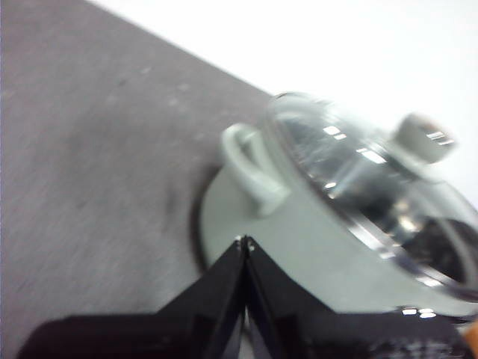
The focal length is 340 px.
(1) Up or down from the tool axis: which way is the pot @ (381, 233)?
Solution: down
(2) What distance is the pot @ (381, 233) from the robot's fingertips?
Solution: roughly 110 mm
